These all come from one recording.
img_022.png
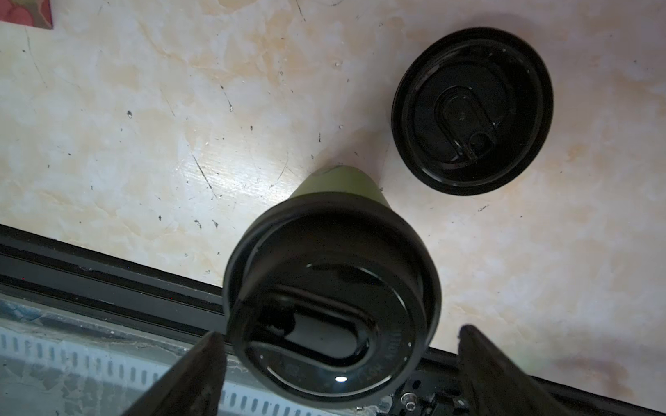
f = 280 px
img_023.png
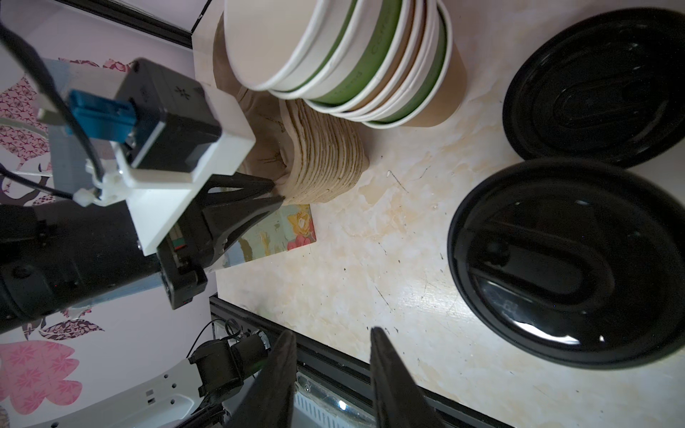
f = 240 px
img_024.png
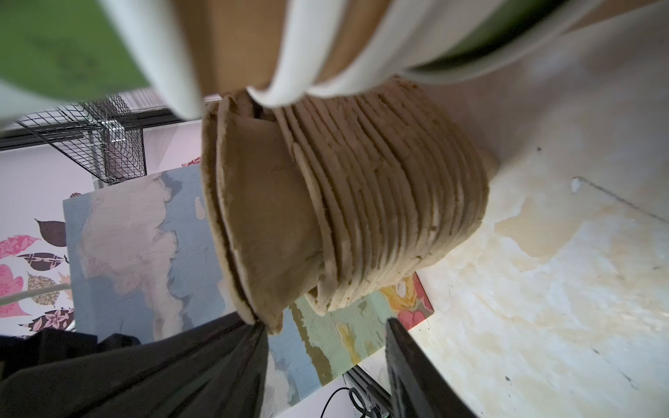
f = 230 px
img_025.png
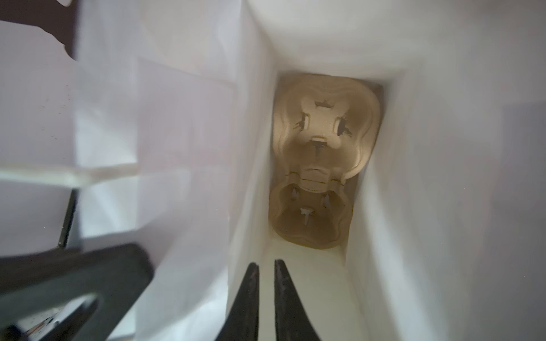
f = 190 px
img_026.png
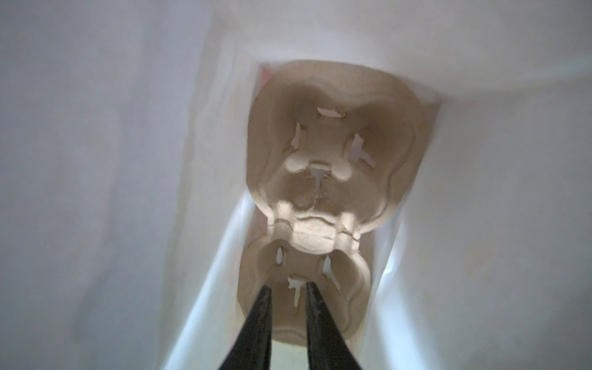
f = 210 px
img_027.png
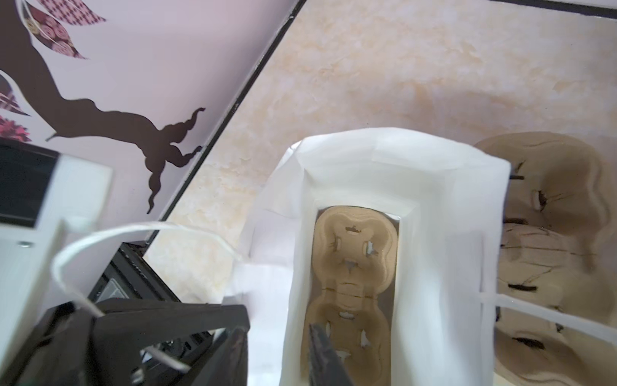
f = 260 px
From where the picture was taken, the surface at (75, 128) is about 35.1 centimetres away.
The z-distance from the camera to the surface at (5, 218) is 8.1 centimetres.
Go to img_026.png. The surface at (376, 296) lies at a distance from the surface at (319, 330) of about 13.0 centimetres.
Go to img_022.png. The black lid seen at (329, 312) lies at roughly 10.1 centimetres from the camera.
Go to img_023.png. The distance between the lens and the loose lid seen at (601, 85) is 15.6 centimetres.
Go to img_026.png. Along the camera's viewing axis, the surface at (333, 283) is 14.7 centimetres out.
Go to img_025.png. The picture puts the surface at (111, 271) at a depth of 6.5 centimetres.
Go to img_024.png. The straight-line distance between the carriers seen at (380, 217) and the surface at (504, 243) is 11.3 centimetres.
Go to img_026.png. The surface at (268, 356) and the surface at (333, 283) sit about 7.7 centimetres from each other.
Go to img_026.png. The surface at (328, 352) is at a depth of 5.9 centimetres.
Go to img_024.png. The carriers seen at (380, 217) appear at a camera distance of 9.1 centimetres.
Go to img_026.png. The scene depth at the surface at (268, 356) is 8.2 centimetres.
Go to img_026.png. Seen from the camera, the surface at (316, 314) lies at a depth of 7.3 centimetres.
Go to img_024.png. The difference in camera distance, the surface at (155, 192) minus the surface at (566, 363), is 7.6 centimetres.
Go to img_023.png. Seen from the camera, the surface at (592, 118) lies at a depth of 16.0 centimetres.
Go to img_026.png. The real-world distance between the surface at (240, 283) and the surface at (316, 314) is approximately 9.6 centimetres.
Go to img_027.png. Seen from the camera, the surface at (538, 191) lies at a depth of 29.9 centimetres.
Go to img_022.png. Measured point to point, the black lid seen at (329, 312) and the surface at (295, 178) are 13.0 centimetres apart.
